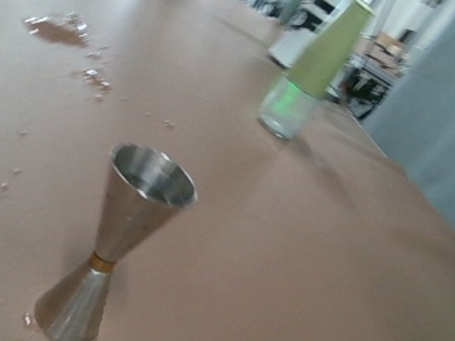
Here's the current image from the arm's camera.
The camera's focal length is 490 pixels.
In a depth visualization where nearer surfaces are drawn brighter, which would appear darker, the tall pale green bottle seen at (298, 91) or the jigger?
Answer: The tall pale green bottle.
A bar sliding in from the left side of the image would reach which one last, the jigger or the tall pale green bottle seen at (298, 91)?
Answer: The tall pale green bottle.
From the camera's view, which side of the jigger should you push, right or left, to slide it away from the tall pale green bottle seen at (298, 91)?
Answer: Right.
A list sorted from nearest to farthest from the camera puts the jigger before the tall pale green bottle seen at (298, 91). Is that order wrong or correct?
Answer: Correct.
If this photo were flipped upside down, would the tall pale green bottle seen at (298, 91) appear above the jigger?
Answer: No.
